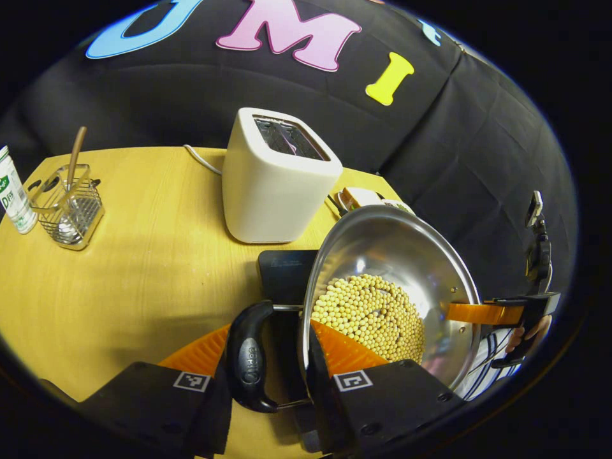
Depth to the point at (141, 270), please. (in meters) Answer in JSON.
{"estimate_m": 0.198}

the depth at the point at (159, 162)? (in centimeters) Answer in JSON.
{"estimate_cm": 34.0}

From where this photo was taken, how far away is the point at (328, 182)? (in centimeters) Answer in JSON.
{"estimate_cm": 23.6}

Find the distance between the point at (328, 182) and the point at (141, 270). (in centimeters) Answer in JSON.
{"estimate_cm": 27.3}

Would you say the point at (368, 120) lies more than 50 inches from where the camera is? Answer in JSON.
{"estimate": false}

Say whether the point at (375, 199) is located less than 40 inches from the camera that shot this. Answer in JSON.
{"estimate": true}

